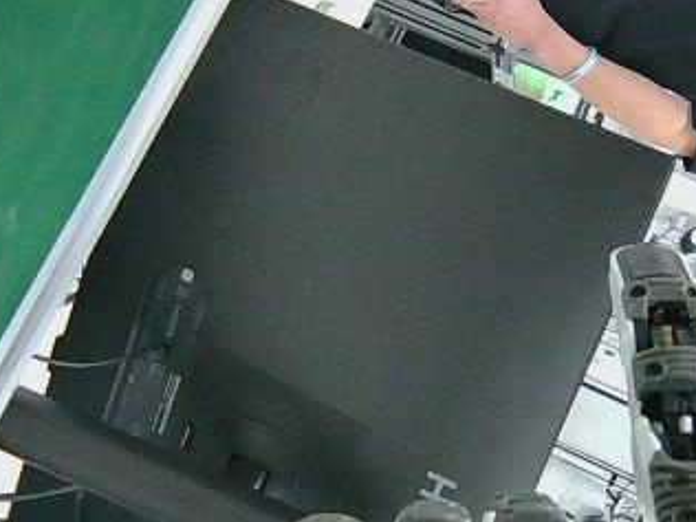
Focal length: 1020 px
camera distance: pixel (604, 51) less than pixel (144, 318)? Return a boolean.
false
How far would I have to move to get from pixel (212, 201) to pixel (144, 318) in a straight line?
About 8.5 centimeters.
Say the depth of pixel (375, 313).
Somewhere near 58.6 centimeters.
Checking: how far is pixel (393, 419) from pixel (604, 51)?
~115.4 centimeters
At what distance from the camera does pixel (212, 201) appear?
The depth is 61.3 centimeters.
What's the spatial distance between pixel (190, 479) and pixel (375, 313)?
Somewhere around 13.5 centimeters.
